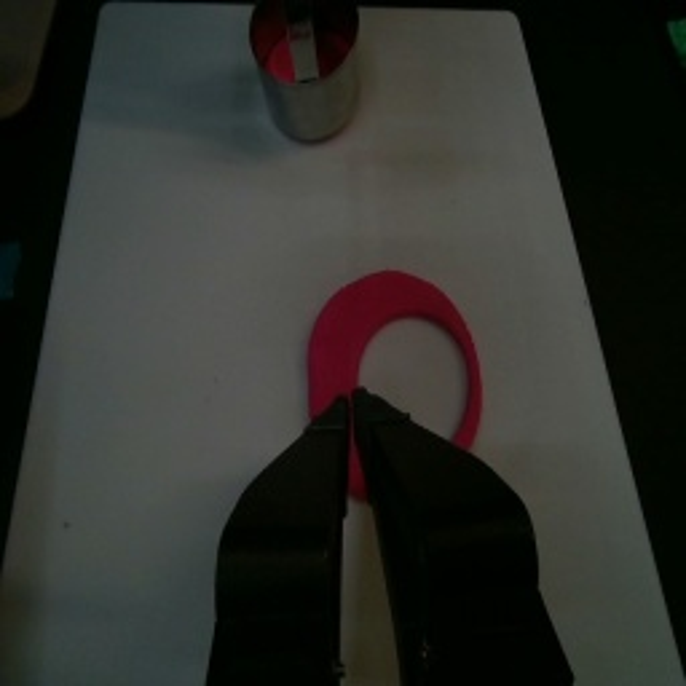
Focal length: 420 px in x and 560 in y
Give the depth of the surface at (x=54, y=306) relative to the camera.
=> 20.7 centimetres
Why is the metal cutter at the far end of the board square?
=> It's actually round, not square.
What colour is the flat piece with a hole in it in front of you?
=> Pinkish red
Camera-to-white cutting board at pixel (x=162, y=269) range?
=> 21.5 centimetres
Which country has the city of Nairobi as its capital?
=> Nairobi is the capital of Kenya.
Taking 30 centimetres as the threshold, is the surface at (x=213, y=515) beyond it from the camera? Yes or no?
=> no
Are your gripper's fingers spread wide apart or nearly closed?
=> My gripper's fingers are nearly closed, with their tips almost touching.
